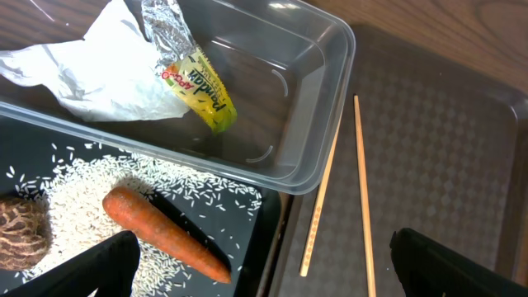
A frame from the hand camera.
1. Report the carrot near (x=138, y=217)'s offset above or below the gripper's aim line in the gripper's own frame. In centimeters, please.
down by 7.6 cm
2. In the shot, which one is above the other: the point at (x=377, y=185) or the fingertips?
the point at (x=377, y=185)
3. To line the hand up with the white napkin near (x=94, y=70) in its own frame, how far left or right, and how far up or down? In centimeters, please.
left by 14.9 cm; up by 3.2 cm
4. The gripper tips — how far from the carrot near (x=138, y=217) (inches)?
roughly 6.5 in
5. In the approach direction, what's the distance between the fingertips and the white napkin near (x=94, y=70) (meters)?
roughly 0.167 m
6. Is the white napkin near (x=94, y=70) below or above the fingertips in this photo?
above
